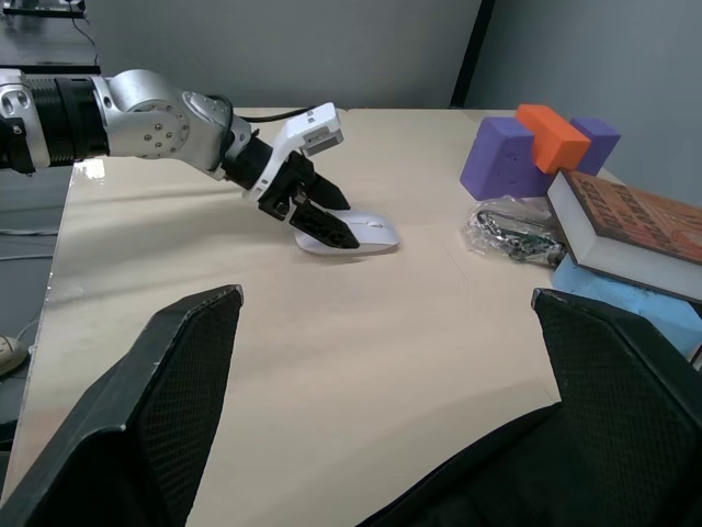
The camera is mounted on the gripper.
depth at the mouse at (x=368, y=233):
0.455 m
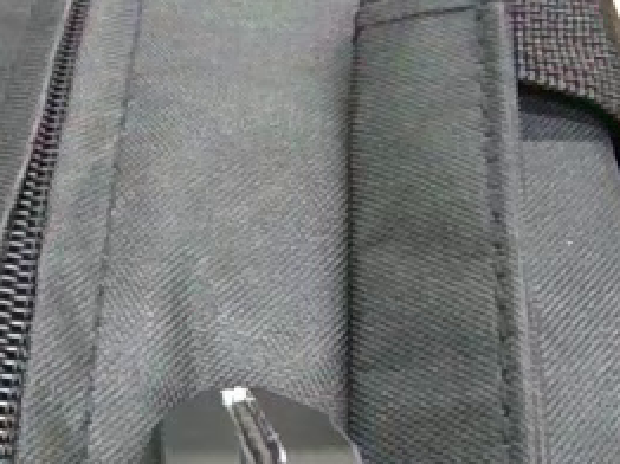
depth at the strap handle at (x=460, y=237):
0.112 m
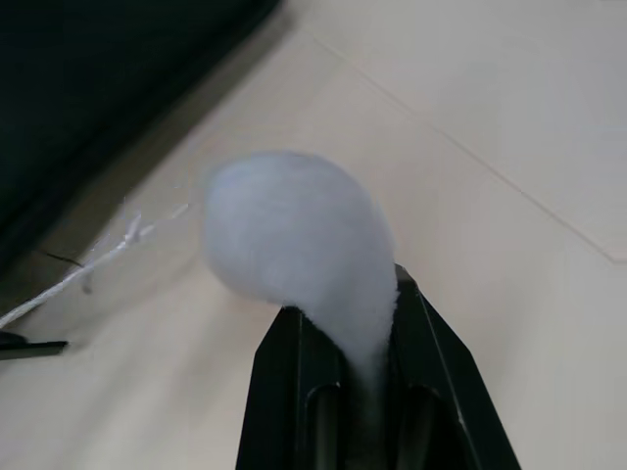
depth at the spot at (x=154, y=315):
0.129 m
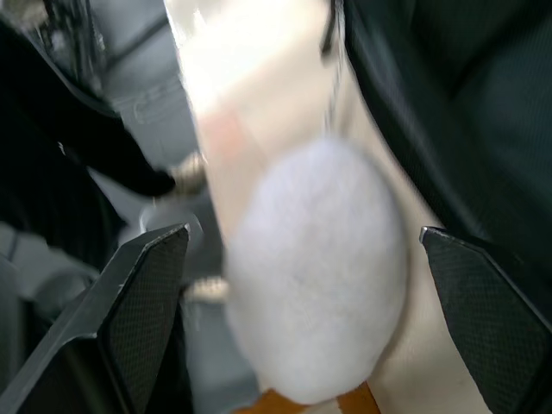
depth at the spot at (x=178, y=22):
0.290 m
